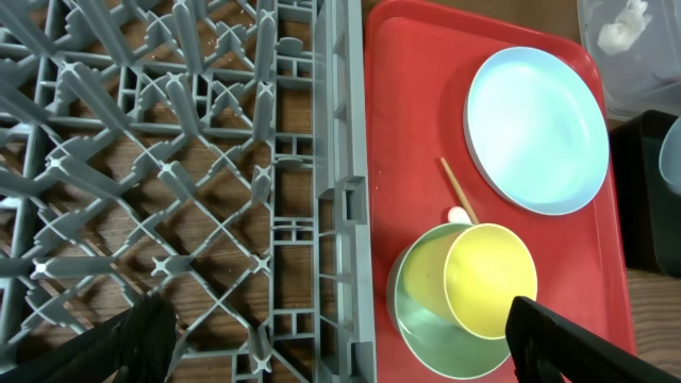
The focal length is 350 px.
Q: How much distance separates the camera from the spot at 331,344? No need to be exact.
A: 0.26 m
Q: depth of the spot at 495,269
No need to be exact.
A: 0.25 m
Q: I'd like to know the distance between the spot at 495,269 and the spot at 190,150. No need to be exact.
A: 0.25 m
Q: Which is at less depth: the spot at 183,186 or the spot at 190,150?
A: the spot at 183,186
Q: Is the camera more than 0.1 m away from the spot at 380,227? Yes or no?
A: yes
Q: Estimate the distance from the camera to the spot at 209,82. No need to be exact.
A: 0.28 m
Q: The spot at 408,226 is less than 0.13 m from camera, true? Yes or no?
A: no
